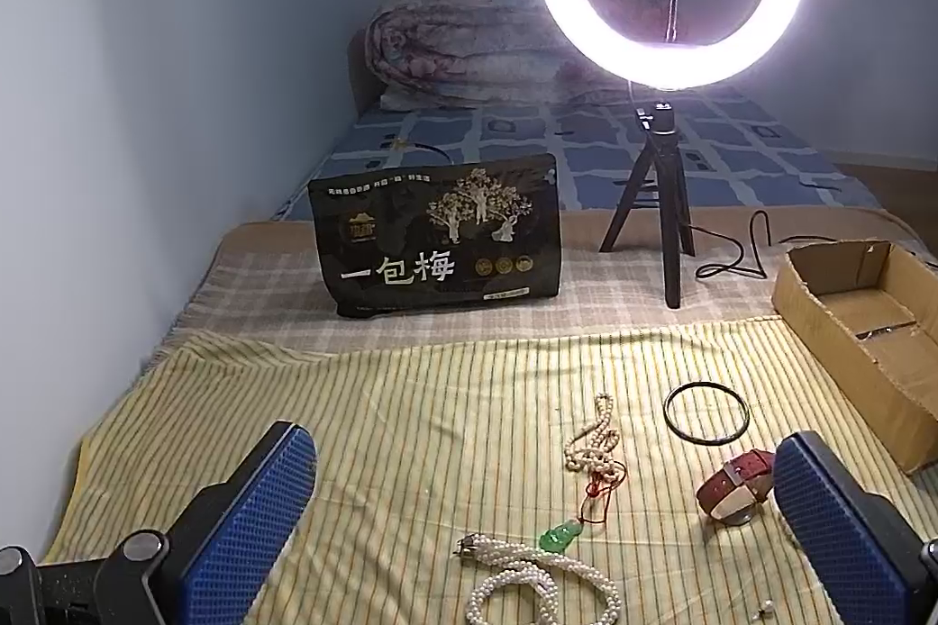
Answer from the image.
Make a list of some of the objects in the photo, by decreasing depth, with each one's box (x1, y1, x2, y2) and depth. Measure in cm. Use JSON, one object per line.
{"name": "black snack bag", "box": [308, 153, 561, 317], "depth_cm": 53.1}
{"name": "red watch", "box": [696, 450, 773, 526], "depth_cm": 33.7}
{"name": "green jade pendant", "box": [537, 519, 583, 553], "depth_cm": 33.2}

